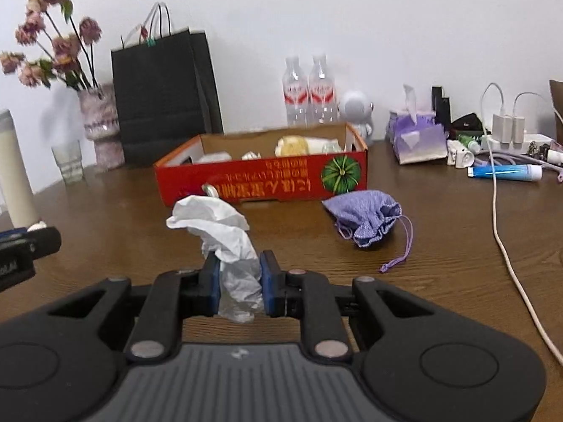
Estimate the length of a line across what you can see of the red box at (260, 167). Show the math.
Physical span ≈ 32.2 cm
Opposite edges: (156, 176), (367, 158)
Span in the image = √((367 - 156)² + (176 - 158)²) = 212 px
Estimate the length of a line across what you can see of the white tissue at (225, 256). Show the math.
Physical span ≈ 5.7 cm
Opposite edges: (190, 196), (257, 310)
Span in the image = √((257 - 190)² + (310 - 196)²) = 132 px
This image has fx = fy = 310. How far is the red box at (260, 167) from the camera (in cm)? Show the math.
Depth = focal length · physical span / span in the image = 310 · 32.2 / 212 = 47.1 cm
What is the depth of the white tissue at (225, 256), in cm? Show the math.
Depth = focal length · physical span / span in the image = 310 · 5.7 / 132 = 13.4 cm
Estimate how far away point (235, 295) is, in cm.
12.2
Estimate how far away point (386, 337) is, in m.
0.056
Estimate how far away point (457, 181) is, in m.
0.431
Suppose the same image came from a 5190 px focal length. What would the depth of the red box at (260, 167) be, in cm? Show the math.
Depth = focal length · physical span / span in the image = 5190 · 32.2 / 212 = 788.3 cm
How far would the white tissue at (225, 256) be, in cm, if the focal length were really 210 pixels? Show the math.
Depth = focal length · physical span / span in the image = 210 · 5.7 / 132 = 9.1 cm
